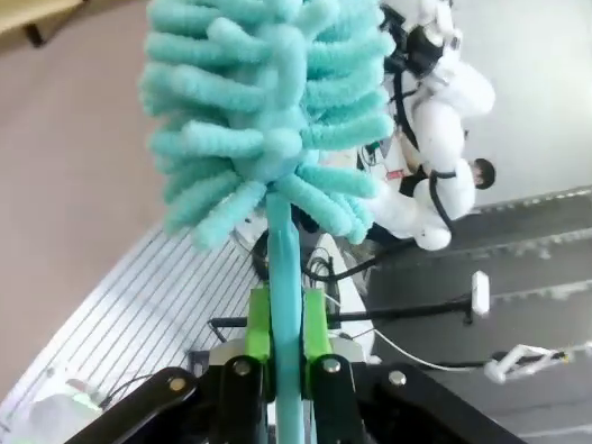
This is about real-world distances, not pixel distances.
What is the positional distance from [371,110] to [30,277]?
0.608 meters

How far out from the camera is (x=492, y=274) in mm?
3310

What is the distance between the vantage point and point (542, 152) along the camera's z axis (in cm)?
350.4

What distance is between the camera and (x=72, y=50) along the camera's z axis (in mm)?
631

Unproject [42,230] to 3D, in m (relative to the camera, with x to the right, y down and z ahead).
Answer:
(-0.402, 0.017, 0.560)

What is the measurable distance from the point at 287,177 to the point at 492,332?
3265 mm

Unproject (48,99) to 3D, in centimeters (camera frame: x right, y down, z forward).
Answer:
(-42.2, -20.8, 58.6)

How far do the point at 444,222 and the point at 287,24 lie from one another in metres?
1.014

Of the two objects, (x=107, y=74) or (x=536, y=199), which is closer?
(x=107, y=74)

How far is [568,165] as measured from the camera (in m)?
3.464

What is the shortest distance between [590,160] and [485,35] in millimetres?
1678

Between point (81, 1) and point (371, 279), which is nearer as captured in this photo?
point (81, 1)

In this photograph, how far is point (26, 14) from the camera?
40.1 cm

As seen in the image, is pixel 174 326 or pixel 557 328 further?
pixel 557 328

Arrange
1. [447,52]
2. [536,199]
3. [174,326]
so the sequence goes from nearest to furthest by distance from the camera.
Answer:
[447,52]
[174,326]
[536,199]

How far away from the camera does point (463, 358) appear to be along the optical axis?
2.814 meters

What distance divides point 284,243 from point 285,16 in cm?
6.6

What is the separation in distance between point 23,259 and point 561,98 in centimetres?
404.1

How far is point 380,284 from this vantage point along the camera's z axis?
12.595 feet

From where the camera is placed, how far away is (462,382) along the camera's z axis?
2647 millimetres

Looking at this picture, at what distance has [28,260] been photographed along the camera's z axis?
53.3 centimetres

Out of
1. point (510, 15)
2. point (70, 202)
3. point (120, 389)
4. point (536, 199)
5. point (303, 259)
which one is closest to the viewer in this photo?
point (70, 202)

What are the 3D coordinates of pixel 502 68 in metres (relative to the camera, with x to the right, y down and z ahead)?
(1.866, -1.360, 3.155)
